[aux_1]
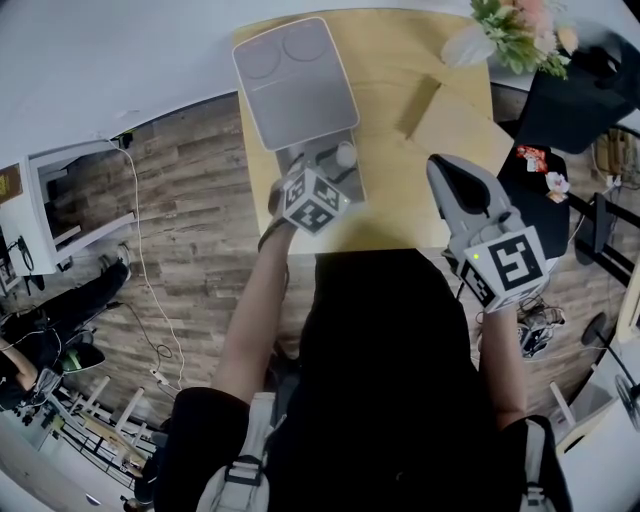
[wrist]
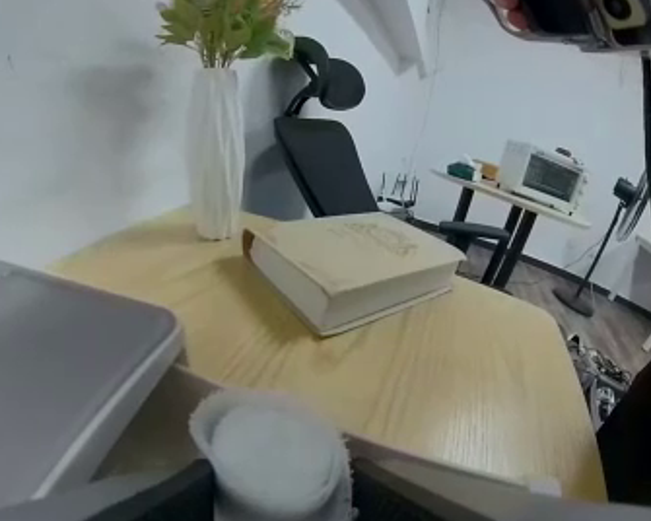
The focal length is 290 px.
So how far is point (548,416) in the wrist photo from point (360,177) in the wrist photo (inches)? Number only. 34.7
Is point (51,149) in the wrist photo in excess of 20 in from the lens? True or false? False
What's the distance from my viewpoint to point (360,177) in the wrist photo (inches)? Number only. 39.1
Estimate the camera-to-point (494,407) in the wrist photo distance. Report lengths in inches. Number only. 8.7
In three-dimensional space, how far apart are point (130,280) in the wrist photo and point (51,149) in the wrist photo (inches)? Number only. 7.7
